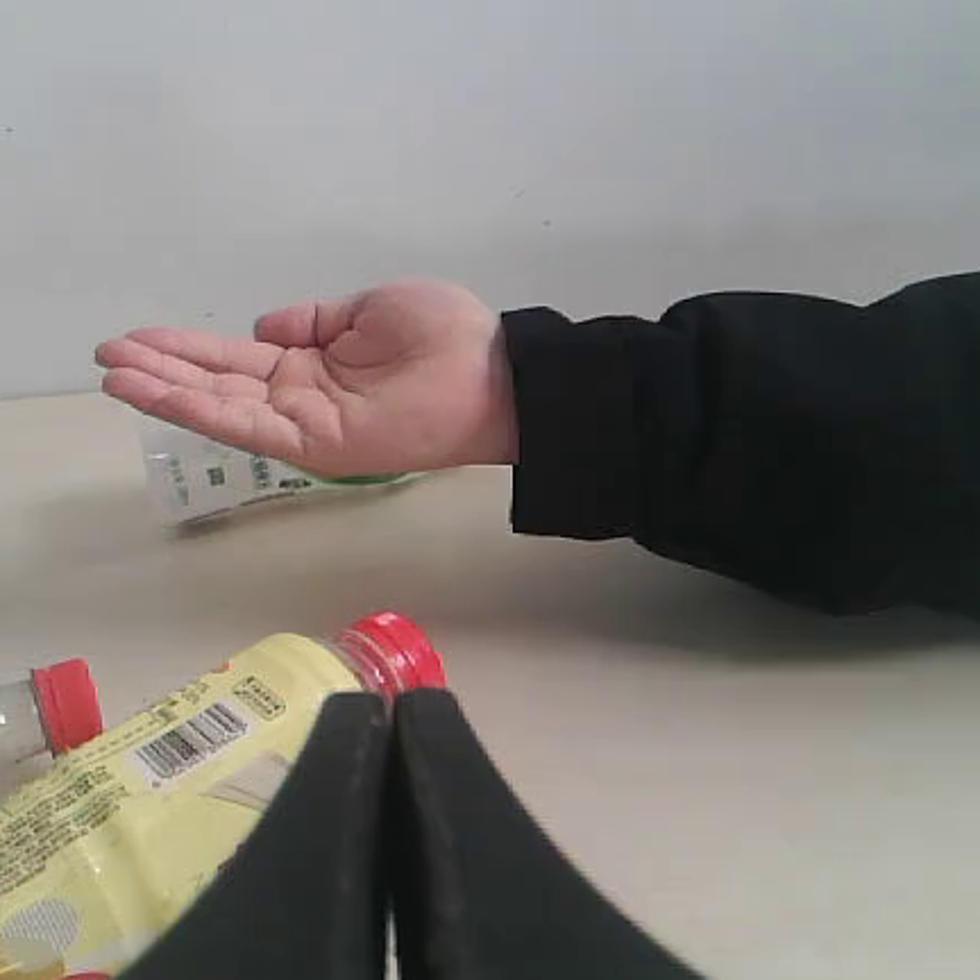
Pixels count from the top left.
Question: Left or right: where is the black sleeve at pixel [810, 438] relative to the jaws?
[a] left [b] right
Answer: b

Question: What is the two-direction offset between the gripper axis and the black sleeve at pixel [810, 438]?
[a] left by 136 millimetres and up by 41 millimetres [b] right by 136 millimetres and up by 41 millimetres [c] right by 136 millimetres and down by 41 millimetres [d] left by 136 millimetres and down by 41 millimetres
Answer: c

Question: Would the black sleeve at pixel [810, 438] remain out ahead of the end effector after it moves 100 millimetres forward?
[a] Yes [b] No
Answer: a

